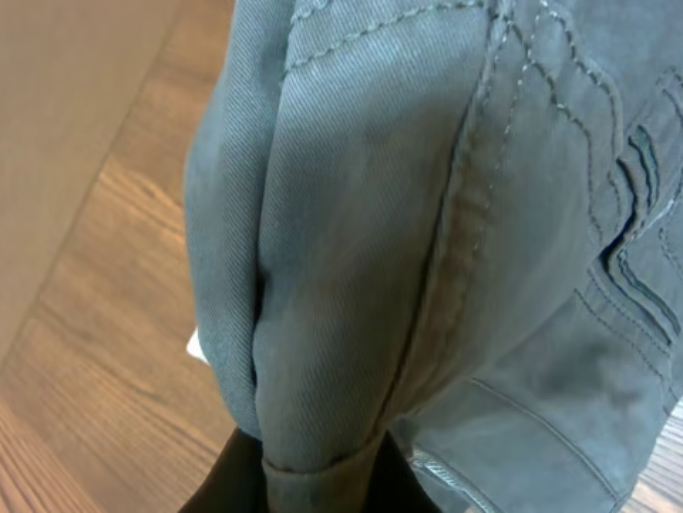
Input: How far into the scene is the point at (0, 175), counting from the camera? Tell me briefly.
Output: Looks like 396mm.
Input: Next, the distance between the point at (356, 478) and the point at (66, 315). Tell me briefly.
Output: The distance is about 484mm.
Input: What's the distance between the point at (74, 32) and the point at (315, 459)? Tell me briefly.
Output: It comes to 463mm.
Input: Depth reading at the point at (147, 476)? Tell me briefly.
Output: Somewhere near 400mm.
